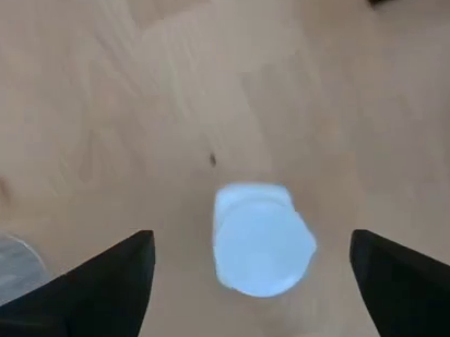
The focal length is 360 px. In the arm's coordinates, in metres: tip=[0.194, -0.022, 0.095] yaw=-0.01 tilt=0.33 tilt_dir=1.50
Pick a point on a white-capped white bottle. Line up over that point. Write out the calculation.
White-capped white bottle: at (262, 243)
Going straight down, the gripper lands at: (245, 230)
Error right in the picture ≈ 0.006 m
Error up in the picture ≈ -0.005 m
Picture right, in the arm's axes = (cos(yaw), sin(yaw)) = (cos(-0.01), sin(-0.01)) = (1.000, -0.010)
Picture up, in the arm's axes = (-sin(yaw), cos(yaw)) = (0.010, 1.000)
Move = error right × picture right + error up × picture up = 0.006 × (1.000, -0.010) + (-0.005) × (0.010, 1.000) = (0.006, -0.005) m
New position = tip + move = (0.194, -0.022) + (0.006, -0.005) = (0.200, -0.027) m
Length of the move = √(0.006² + (-0.005)²) = 0.008 m
Lined up before the move (within 0.02 m)? 0.008 < 0.02, so yes
